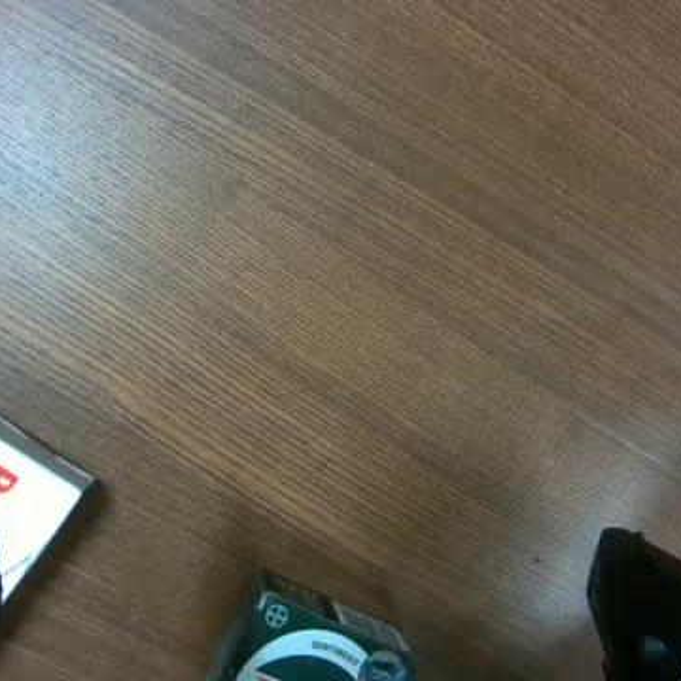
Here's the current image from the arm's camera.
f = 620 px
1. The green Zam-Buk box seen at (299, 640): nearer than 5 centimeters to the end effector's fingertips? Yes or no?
No
